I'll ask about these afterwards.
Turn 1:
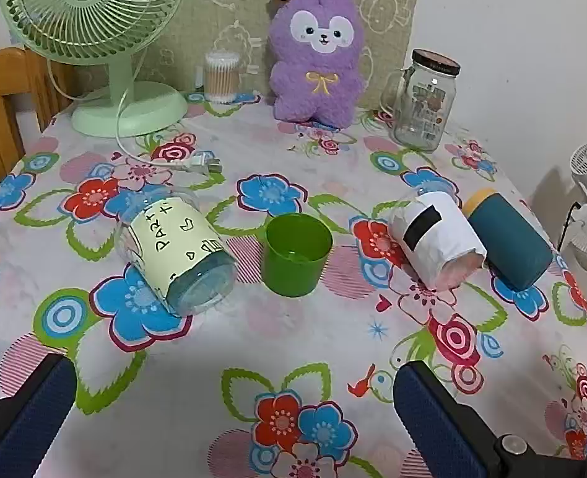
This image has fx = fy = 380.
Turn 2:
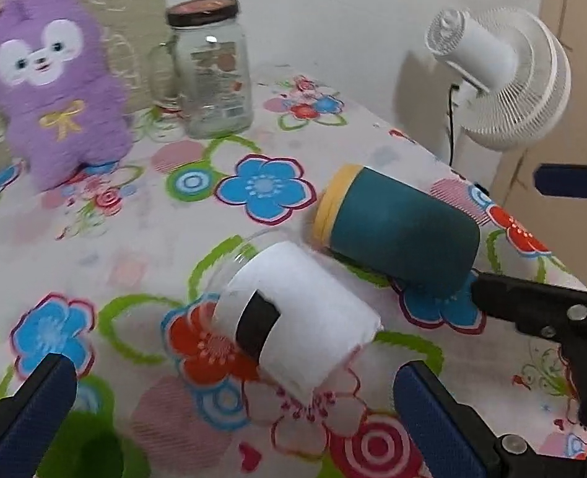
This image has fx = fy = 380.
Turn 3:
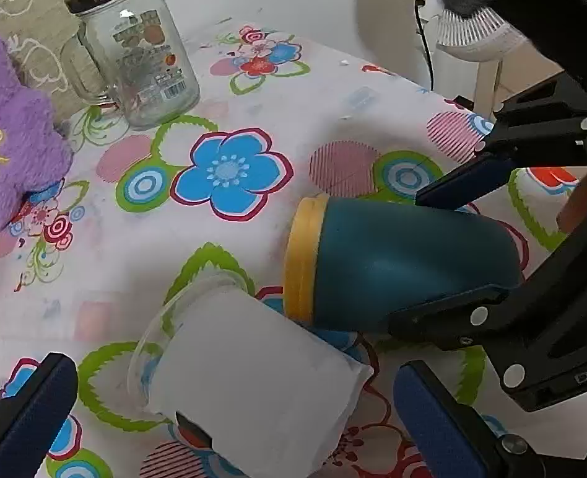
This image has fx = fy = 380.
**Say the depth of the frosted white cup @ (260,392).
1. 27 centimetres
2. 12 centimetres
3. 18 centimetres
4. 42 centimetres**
2

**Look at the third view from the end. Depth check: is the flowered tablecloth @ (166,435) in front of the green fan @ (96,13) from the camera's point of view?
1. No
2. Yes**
2

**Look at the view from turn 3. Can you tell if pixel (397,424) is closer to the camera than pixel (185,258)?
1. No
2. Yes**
2

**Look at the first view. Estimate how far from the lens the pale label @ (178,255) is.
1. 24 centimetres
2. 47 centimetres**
1

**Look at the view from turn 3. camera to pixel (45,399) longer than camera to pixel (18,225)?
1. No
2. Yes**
1

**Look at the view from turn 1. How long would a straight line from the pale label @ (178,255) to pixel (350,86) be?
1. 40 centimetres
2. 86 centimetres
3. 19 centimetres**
1

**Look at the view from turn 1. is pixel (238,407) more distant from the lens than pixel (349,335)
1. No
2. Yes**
1

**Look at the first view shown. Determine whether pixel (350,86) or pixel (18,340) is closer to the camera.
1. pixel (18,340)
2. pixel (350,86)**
1

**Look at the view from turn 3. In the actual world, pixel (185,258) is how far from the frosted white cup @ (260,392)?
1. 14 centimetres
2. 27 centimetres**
1

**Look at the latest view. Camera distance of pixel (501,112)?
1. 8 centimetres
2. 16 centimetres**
2

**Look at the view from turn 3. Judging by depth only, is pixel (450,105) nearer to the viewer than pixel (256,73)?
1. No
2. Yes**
2

